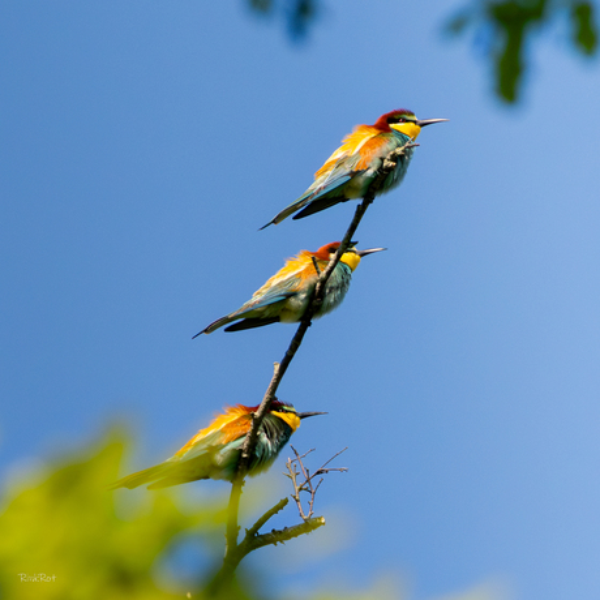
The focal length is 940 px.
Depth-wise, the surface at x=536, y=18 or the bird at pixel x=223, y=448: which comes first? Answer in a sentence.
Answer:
The closer one is the surface at x=536, y=18.
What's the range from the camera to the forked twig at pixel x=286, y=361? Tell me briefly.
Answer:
36.1 in, roughly.
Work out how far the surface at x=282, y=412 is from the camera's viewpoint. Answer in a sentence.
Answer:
That's 41.9 in.
